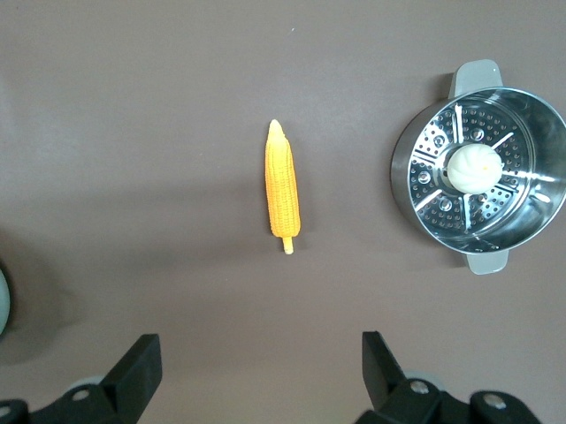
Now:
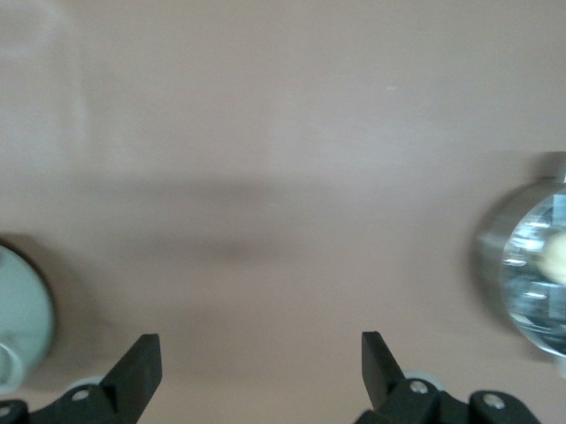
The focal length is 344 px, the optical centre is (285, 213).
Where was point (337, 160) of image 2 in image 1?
[253, 105]
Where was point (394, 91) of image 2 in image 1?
[296, 33]
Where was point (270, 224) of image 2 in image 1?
[200, 175]
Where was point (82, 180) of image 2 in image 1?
[15, 156]
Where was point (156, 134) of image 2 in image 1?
[80, 102]
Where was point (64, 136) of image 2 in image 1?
out of view
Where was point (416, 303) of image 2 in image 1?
[344, 230]
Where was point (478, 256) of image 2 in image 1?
[394, 179]
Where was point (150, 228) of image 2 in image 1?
[89, 193]
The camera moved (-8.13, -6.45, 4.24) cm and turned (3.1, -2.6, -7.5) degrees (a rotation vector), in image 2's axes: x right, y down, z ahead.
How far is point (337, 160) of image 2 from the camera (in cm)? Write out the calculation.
Same point in image 1: (253, 105)
Lens distortion: small
Corrected for the turn = (253, 105) rotated by (-3.1, 2.6, 7.5) degrees = (282, 123)
Parallax in x = 282 - 337 = -55 px
Pixels from centre = 282 - 285 = -3 px
Depth = (focal length × move right - pixels from centre × move ahead) / parallax = (344 × (-8.13) - (-3) × 4.24) / (-55) = (-2796.72 - (-12.72)) / (-55) = -2784 / (-55) = 50.6 cm
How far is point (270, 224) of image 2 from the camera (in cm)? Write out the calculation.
Same point in image 1: (200, 175)
Lens distortion: small
Corrected for the turn = (200, 175) rotated by (-3.1, 2.6, 7.5) degrees = (221, 184)
Parallax in x = 221 - 270 = -49 px
Pixels from centre = 221 - 285 = -64 px
Depth = (focal length × move right - pixels from centre × move ahead) / parallax = (344 × (-8.13) - (-64) × 4.24) / (-49) = (-2796.72 - (-271.36)) / (-49) = -2525.36 / (-49) = 51.5 cm
